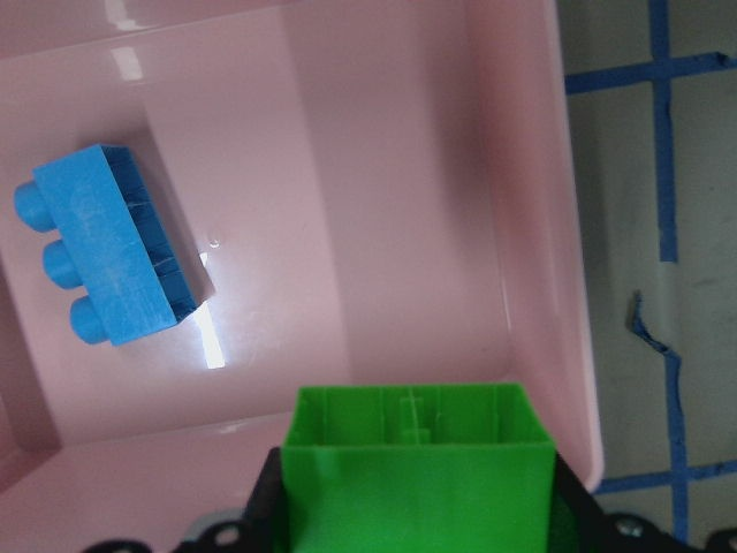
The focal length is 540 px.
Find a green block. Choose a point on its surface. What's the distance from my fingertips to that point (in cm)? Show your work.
Where the fingertips would meet: at (410, 469), depth ~ 16.0 cm
Green block: at (408, 469), depth ~ 12.5 cm
Forward = object depth - fingertip depth = 12.5 - 16.0 = -3.5 cm
Right of the fingertips ~ -0.3 cm
Down from the fingertips ~ -1.3 cm
Total distance = sqrt(forward**2 + right**2 + down**2) = sqrt((-3.5)**2 + (-0.3)**2 + (-1.3)**2) = 3.7 cm
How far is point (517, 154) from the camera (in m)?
0.236
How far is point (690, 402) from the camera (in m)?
0.272
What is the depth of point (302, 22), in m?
0.233
